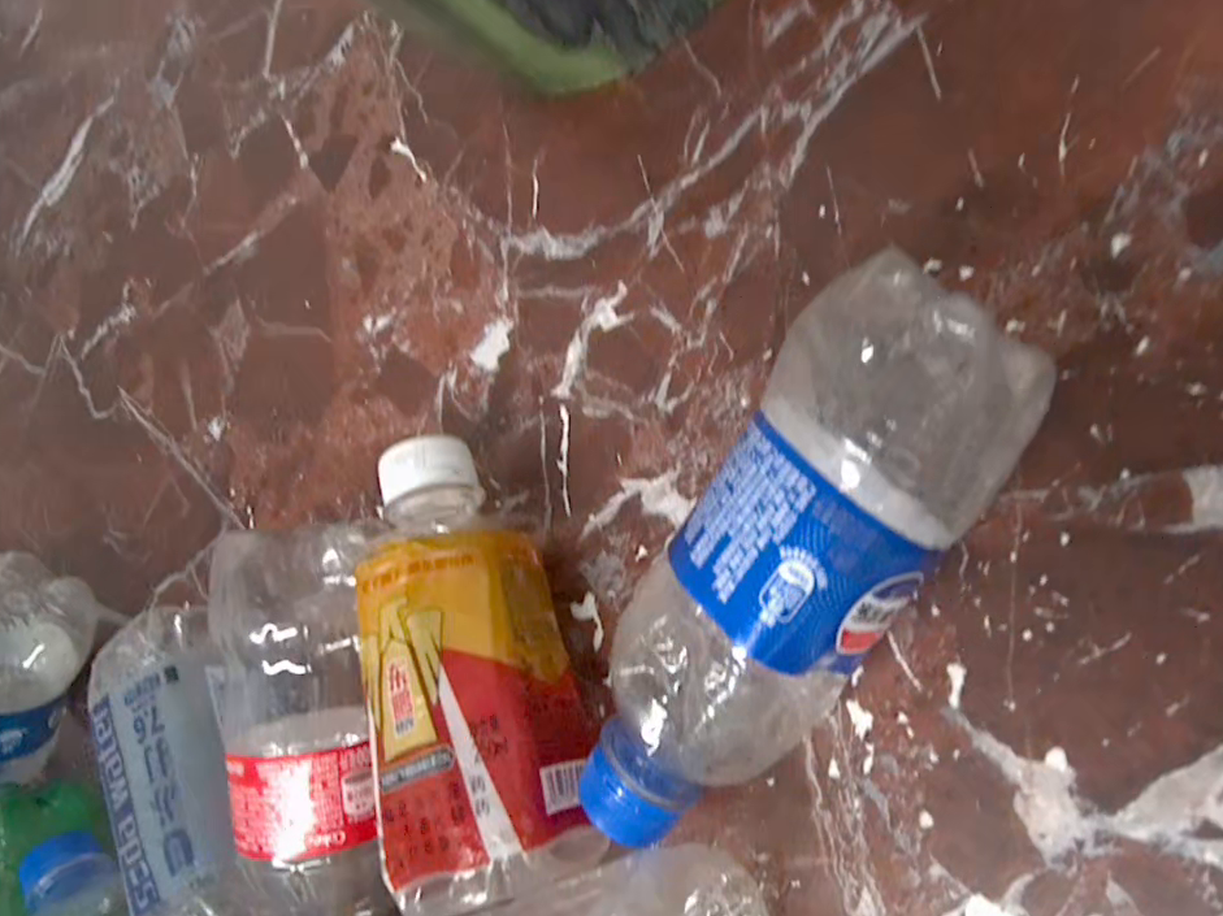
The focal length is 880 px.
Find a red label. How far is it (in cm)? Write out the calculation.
Position in the image: (300, 802)
Edges: (298, 755), (308, 858)
Apparent size = √((308 - 298)² + (858 - 755)²) = 103 px
Actual size ≈ 3.1 cm
Depth = focal length · actual size / apparent size = 880 · 3.1 / 103 = 26.5 cm
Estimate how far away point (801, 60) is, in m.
0.266
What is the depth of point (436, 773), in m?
0.238
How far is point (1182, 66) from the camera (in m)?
0.212
